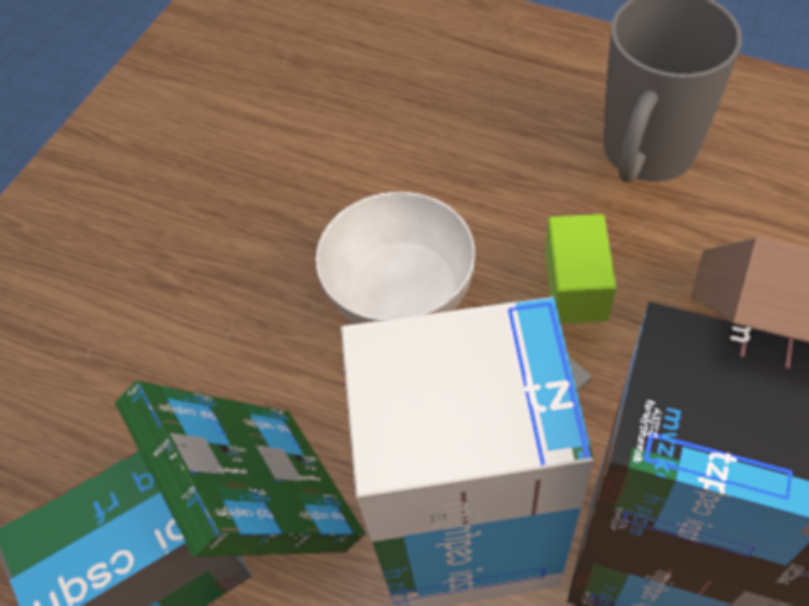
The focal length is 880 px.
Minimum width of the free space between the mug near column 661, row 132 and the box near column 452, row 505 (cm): 18.0 centimeters
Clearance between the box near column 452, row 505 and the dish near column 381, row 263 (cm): 8.0 centimeters
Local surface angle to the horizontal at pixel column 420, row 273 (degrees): 0 deg
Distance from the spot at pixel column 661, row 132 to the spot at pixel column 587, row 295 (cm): 12.2 centimeters
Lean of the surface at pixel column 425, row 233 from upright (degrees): 29 deg
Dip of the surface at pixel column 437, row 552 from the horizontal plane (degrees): 90 deg
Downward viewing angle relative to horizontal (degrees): 57 deg
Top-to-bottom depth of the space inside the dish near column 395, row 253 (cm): 3.5 centimeters
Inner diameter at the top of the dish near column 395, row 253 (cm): 9.1 centimeters
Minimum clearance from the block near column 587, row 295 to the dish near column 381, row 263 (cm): 4.6 centimeters
